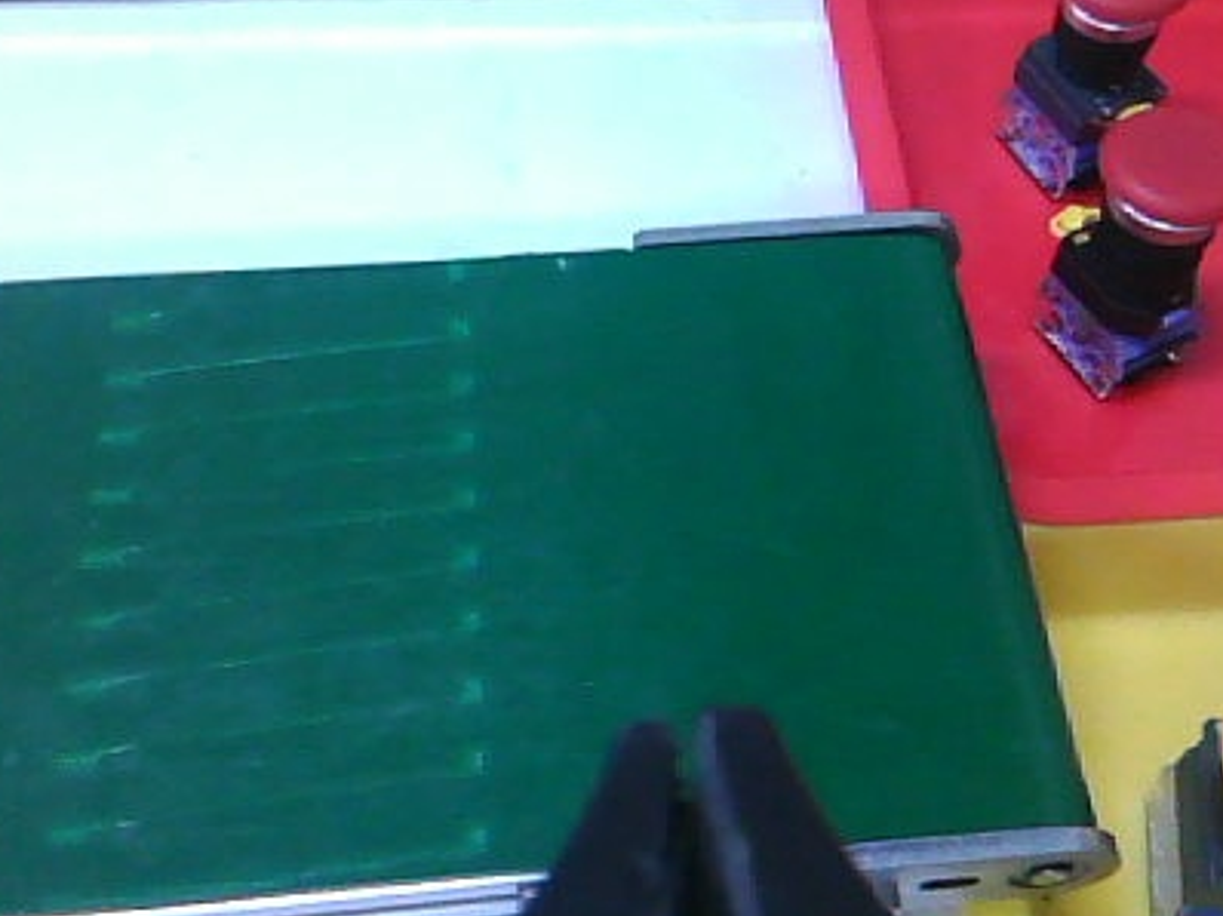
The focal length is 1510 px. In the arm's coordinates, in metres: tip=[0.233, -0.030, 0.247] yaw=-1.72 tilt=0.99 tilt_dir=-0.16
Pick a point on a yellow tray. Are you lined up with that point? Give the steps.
Yellow tray: at (1123, 647)
Spot straight below the gripper: below the image
Offset right in the image ≈ 0.105 m
Offset up in the image ≈ 0.135 m
Image right, in the arm's axes = (cos(yaw), sin(yaw)) = (cos(-1.72), sin(-1.72)) = (-0.149, -0.989)
Image up, in the arm's axes = (-sin(yaw), cos(yaw)) = (0.989, -0.149)
Move = offset right × image right + offset up × image up = 0.105 × (-0.149, -0.989) + 0.135 × (0.989, -0.149) = (0.118, -0.124) m
New position = tip + move = (0.233, -0.030) + (0.118, -0.124) = (0.351, -0.154) m
Length of the move = √(0.118² + (-0.124)²) = 0.171 m
Lined up (within 0.02 m)? 0.171 ≥ 0.02, so no
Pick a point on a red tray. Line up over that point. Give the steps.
Red tray: at (938, 182)
Spot straight below the gripper: below the image
Offset right in the image ≈ 0.075 m
Offset up in the image ≈ 0.293 m
Image right, in the arm's axes = (cos(yaw), sin(yaw)) = (cos(-1.72), sin(-1.72)) = (-0.149, -0.989)
Image up, in the arm's axes = (-sin(yaw), cos(yaw)) = (0.989, -0.149)
Move = offset right × image right + offset up × image up = 0.075 × (-0.149, -0.989) + 0.293 × (0.989, -0.149) = (0.279, -0.118) m
New position = tip + move = (0.233, -0.030) + (0.279, -0.118) = (0.512, -0.148) m
Length of the move = √(0.279² + (-0.118)²) = 0.303 m
Lined up to begin with (within 0.02 m)? 0.303 ≥ 0.02, so no
